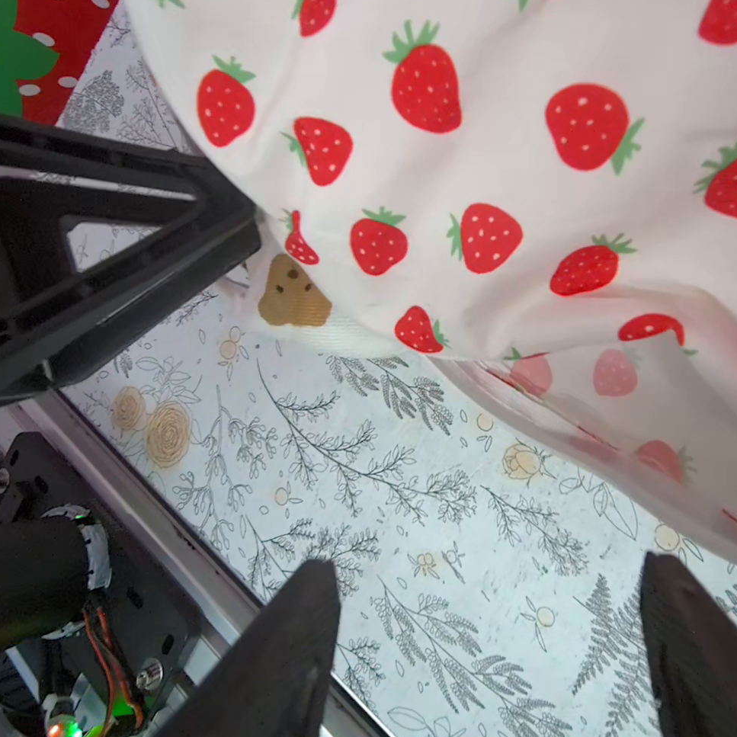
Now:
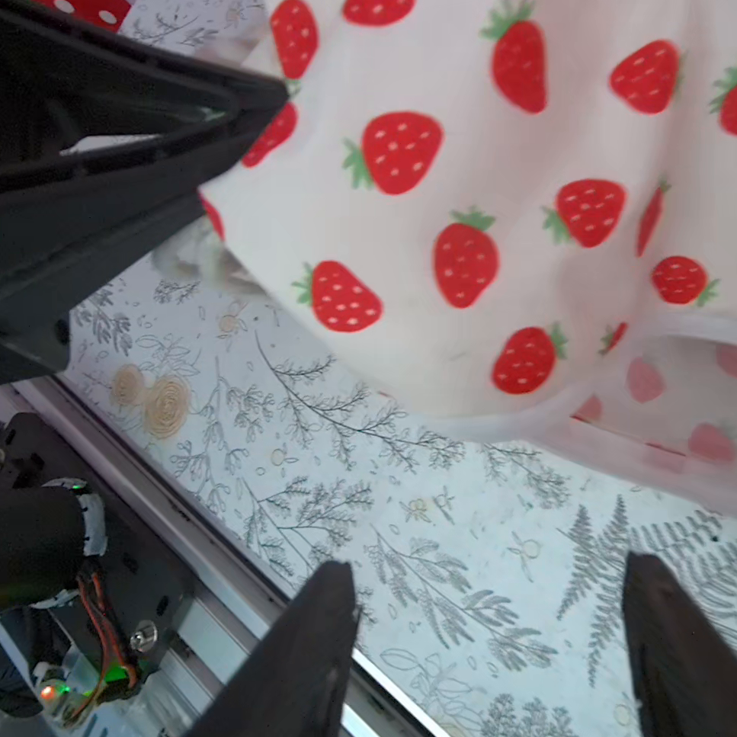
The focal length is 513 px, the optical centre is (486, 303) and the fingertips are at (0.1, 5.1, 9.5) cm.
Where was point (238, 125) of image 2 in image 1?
[205, 219]
